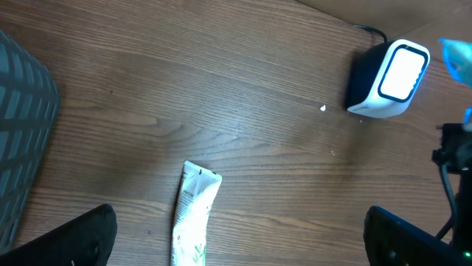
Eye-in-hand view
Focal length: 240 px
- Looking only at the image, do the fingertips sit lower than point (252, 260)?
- No.
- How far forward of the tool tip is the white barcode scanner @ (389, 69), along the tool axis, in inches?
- 12.5 inches.
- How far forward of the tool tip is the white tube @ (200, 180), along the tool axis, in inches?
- 8.0 inches.
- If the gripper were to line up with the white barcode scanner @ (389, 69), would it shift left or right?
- Right, I think.
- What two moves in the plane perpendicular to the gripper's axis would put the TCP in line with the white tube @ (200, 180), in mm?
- The gripper should go 51 millimeters left and 134 millimeters down.
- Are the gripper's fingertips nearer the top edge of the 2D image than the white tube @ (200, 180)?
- No.
